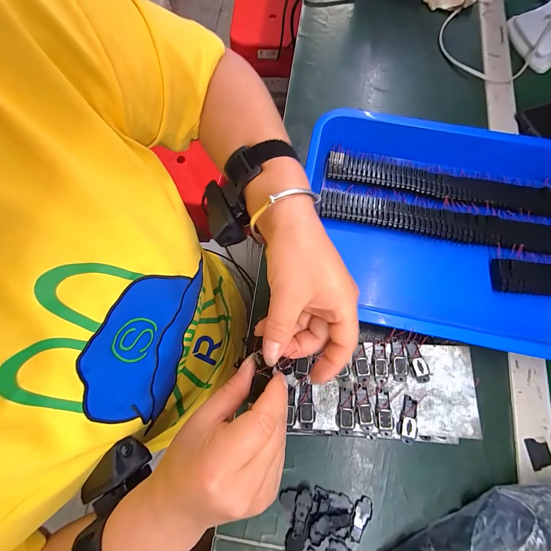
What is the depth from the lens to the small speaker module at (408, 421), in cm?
24.6
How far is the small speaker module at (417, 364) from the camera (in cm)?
26.1
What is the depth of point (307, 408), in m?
0.248
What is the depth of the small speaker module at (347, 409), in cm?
25.0
